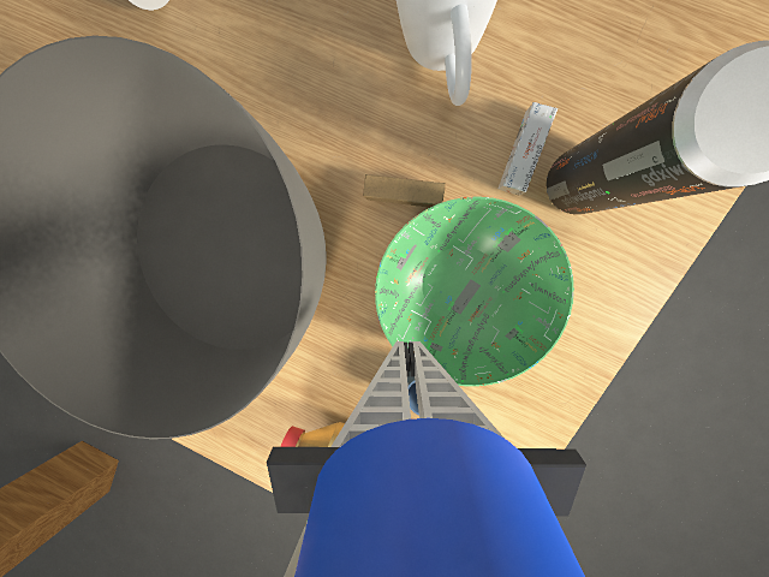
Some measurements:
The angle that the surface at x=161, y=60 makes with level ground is 86°.
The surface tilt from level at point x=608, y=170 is 90°.
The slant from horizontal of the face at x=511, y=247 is 43°.
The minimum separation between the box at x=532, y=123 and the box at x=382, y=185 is 46 mm.
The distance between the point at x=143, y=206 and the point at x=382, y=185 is 248 mm.
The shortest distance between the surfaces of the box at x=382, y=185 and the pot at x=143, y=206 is 40 mm.
